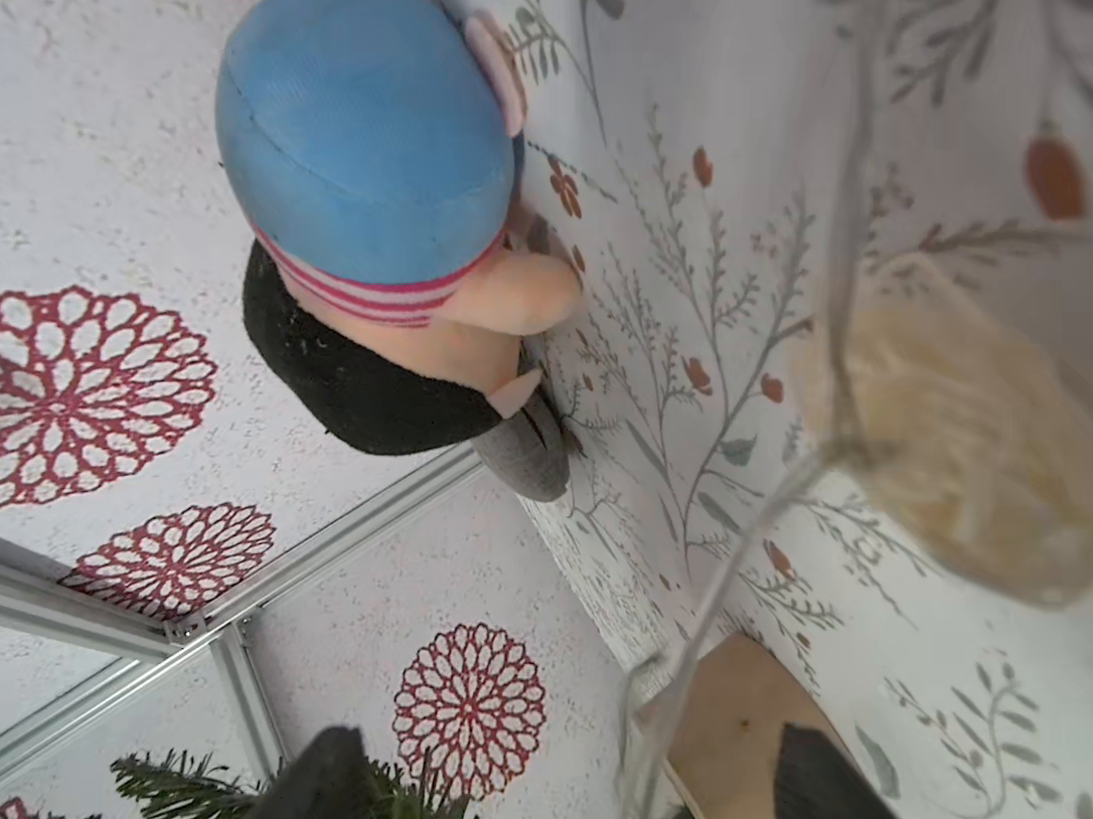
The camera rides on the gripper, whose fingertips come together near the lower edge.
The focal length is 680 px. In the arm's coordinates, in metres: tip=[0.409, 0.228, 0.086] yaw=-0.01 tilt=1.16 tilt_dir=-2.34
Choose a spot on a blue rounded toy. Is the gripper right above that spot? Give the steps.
Blue rounded toy: at (360, 125)
Where the gripper would land: (942, 499)
Offset right in the image ≈ -0.135 m
Offset up in the image ≈ -0.022 m (measured in the arm's xy plane; from this camera angle, the point appears above the landing spot)
Image right, in the arm's axes = (cos(yaw), sin(yaw)) = (cos(-0.01), sin(-0.01)) = (1.000, -0.010)
Image up, in the arm's axes = (-sin(yaw), cos(yaw)) = (0.010, 1.000)
Move = offset right × image right + offset up × image up = -0.135 × (1.000, -0.010) + (-0.022) × (0.010, 1.000) = (-0.135, -0.021) m
Target = tip + move = (0.409, 0.228) + (-0.135, -0.021) = (0.274, 0.207) m
Length of the move = √((-0.135)² + (-0.021)²) = 0.137 m
Lined up (within 0.02 m)? 0.137 ≥ 0.02, so no
